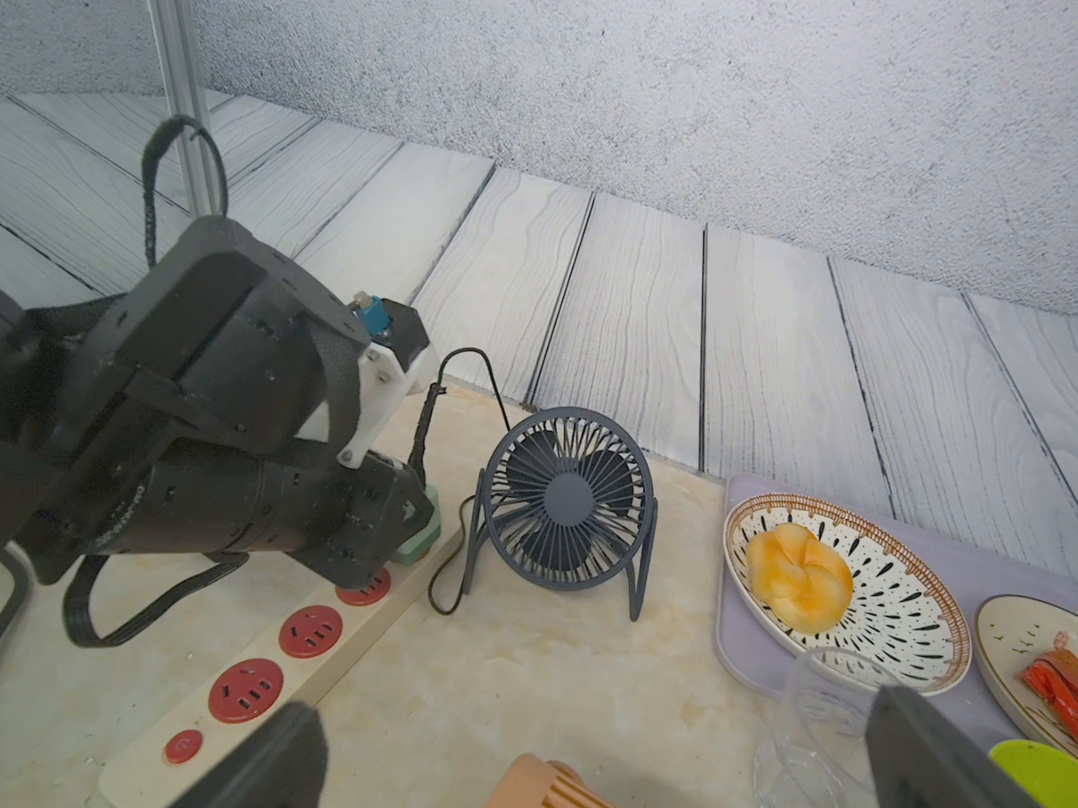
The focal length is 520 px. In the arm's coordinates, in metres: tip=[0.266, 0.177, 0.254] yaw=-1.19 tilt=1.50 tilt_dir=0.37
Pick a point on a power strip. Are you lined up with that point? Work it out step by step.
Power strip: pixel (280, 660)
Where the gripper would land if lowered vertically: below the picture
Offset right in the picture: about -0.151 m
Offset up in the picture: about 0.150 m
Picture right, in the arm's axes = (cos(yaw), sin(yaw)) = (cos(-1.19), sin(-1.19)) = (0.372, -0.928)
Picture up, in the arm's axes = (-sin(yaw), cos(yaw)) = (0.928, 0.372)
Move = offset right * picture right + offset up * picture up = -0.151 * (0.372, -0.928) + 0.150 * (0.928, 0.372) = (0.083, 0.196) m
Target = tip + move = (0.266, 0.177) + (0.083, 0.196) = (0.349, 0.373) m
Distance to move = sqrt(0.083^2 + 0.196^2) = 0.213 m
Lined up (within 0.02 m)? 0.213 >= 0.02, so no
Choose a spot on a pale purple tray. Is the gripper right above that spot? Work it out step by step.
Pale purple tray: pixel (736, 632)
Where the gripper would land if lowered vertically: below the picture
Offset right in the picture: about 0.165 m
Offset up in the picture: about 0.216 m
Picture right, in the arm's axes = (cos(yaw), sin(yaw)) = (cos(-1.19), sin(-1.19)) = (0.372, -0.928)
Picture up, in the arm's axes = (-sin(yaw), cos(yaw)) = (0.928, 0.372)
Move = offset right * picture right + offset up * picture up = 0.165 * (0.372, -0.928) + 0.216 * (0.928, 0.372) = (0.262, -0.073) m
Target = tip + move = (0.266, 0.177) + (0.262, -0.073) = (0.528, 0.104) m
Distance to move = sqrt(0.262^2 + (-0.073)^2) = 0.272 m
Lined up (within 0.02 m)? 0.272 >= 0.02, so no
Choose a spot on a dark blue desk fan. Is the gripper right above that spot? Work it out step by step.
Dark blue desk fan: pixel (568, 510)
Where the gripper would land if lowered vertically: below the picture
Offset right in the picture: about 0.020 m
Offset up in the picture: about 0.240 m
Picture right, in the arm's axes = (cos(yaw), sin(yaw)) = (cos(-1.19), sin(-1.19)) = (0.372, -0.928)
Picture up, in the arm's axes = (-sin(yaw), cos(yaw)) = (0.928, 0.372)
Move = offset right * picture right + offset up * picture up = 0.020 * (0.372, -0.928) + 0.240 * (0.928, 0.372) = (0.230, 0.071) m
Target = tip + move = (0.266, 0.177) + (0.230, 0.071) = (0.496, 0.248) m
Distance to move = sqrt(0.230^2 + 0.071^2) = 0.241 m
Lined up (within 0.02 m)? 0.241 >= 0.02, so no
